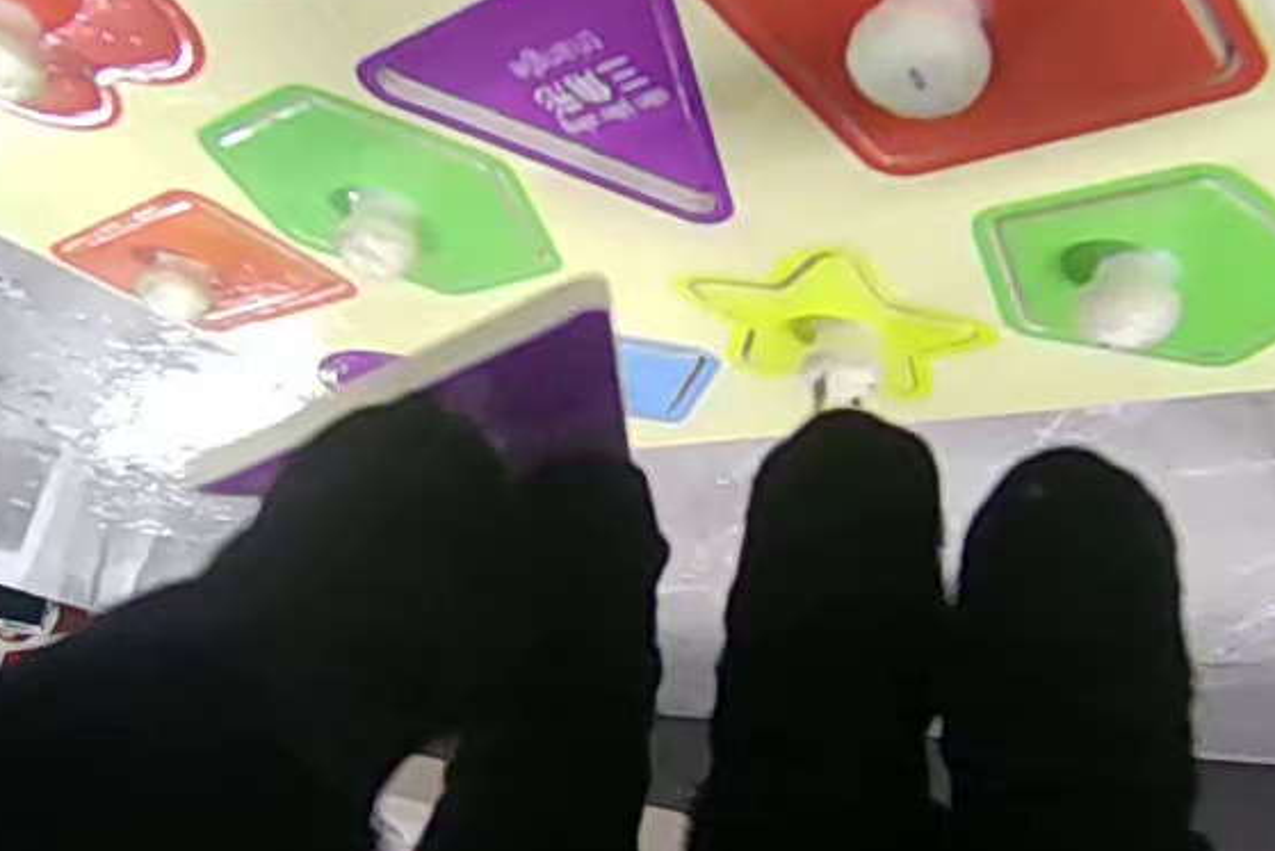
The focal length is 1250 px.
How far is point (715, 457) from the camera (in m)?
0.29
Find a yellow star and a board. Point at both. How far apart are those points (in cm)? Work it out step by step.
Yellow star: pixel (829, 288), depth ≈ 19.3 cm
Board: pixel (393, 14), depth ≈ 15.3 cm
Gap across the image ≈ 6.4 cm
Depth gap = 19.3 - 15.3 = 4.0 cm
Distance = √(gap across the image² + depth gap²) = √(6.4² + 4.0²) = 7.5 cm
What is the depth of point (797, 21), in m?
0.14
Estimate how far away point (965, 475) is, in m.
0.27
